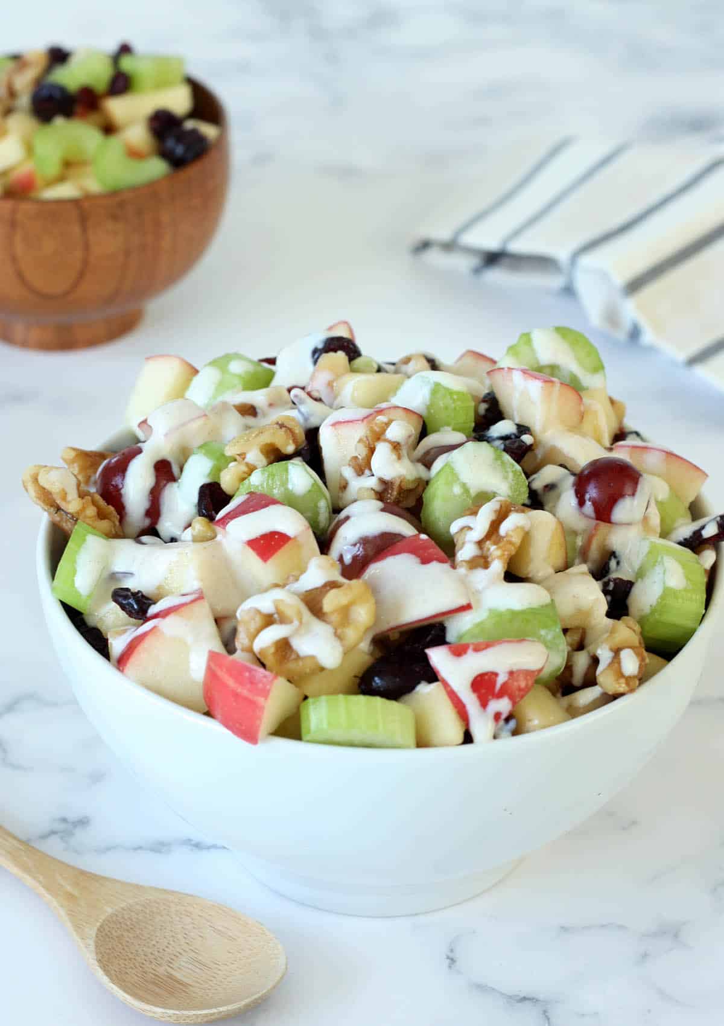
the walnut piece seen at (306, 618) aperture needed: 2.1 centimeters.
width across the diced apple with red skin seen at (171, 649): 2.2 centimeters.
true length of the walnut piece seen at (306, 618): 3.2 centimeters.
